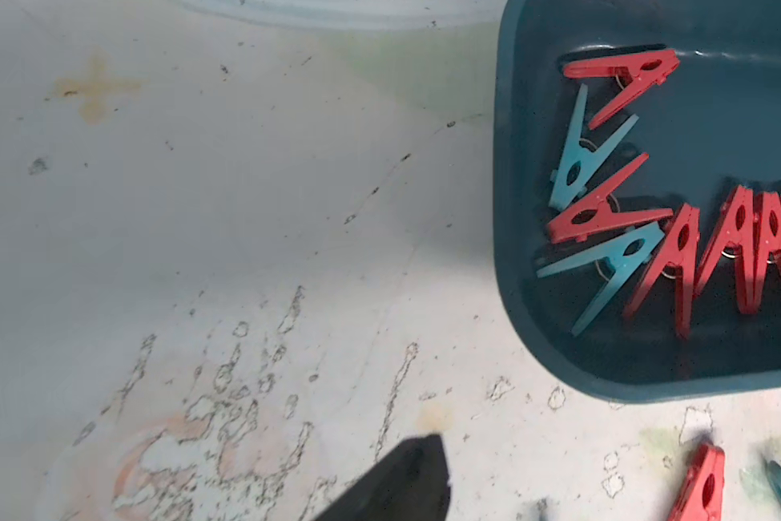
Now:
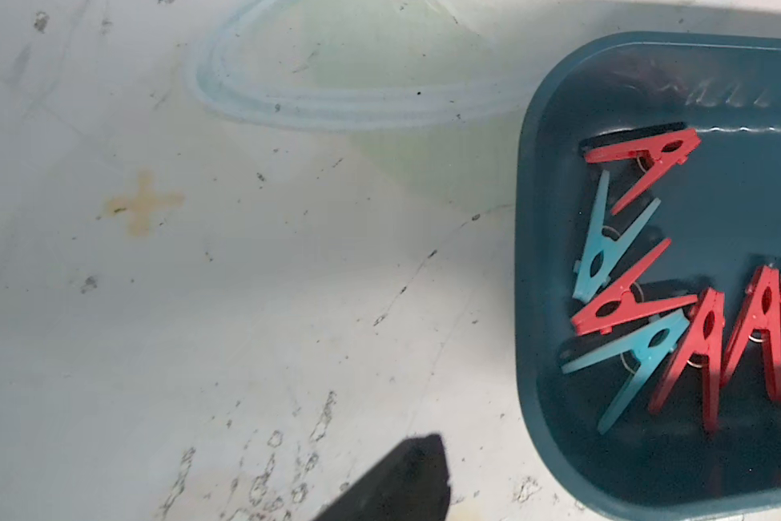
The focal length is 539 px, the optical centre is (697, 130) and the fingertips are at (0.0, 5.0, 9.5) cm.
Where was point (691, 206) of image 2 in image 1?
[668, 125]
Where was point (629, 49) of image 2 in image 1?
out of view
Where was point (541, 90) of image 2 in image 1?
out of view
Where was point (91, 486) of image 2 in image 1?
[44, 368]
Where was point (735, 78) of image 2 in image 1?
[715, 1]
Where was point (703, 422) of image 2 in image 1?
[676, 327]
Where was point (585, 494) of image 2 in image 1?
[562, 371]
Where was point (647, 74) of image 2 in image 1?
out of view
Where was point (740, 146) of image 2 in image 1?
[719, 70]
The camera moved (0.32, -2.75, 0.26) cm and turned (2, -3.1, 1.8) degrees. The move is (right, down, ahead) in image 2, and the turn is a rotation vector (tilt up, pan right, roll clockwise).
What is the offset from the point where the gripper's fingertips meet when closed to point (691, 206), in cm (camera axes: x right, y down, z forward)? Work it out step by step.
Same point in image 1: (668, 125)
Lens distortion: small, but non-square pixels can throw off triangulation
Depth ~ 26.9 cm
Right of the camera ~ -0.3 cm
Down from the camera ~ 3.6 cm
From the fingertips = (right, down, depth) - fingertips = (-0.3, 3.6, 26.9) - (0.0, 5.0, 9.5) = (-0.3, -1.4, 17.4) cm
Between the fingers? no
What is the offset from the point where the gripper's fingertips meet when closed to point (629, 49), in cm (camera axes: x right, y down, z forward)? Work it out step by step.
Same point in image 1: out of view, so can't triangulate
Depth ~ 22.0 cm
Right of the camera ~ -2.8 cm
Down from the camera ~ -3.1 cm
From the fingertips = (right, down, depth) - fingertips = (-2.8, -3.1, 22.0) - (0.0, 5.0, 9.5) = (-2.8, -8.1, 12.5) cm
Between the fingers? no
